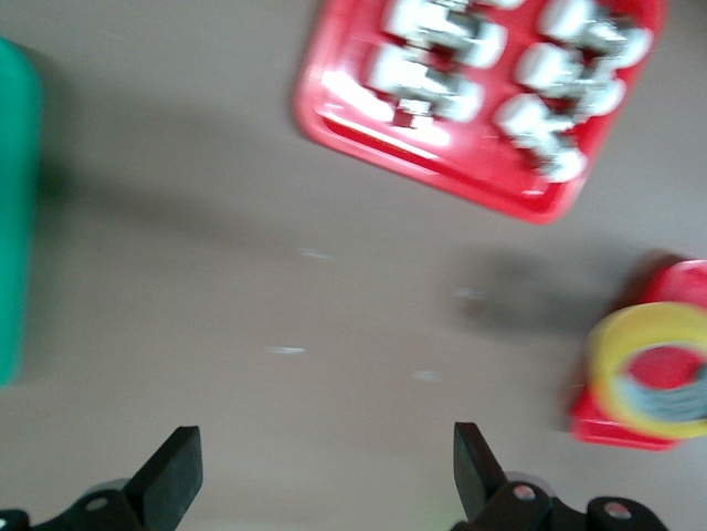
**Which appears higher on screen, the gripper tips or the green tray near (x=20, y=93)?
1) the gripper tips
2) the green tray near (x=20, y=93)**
2)

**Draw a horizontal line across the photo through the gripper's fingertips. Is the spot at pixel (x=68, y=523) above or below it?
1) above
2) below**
2)

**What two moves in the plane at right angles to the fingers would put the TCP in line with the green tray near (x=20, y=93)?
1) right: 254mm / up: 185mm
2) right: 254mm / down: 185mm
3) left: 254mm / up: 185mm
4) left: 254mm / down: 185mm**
3)

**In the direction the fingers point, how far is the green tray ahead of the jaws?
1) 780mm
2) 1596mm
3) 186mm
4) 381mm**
3)

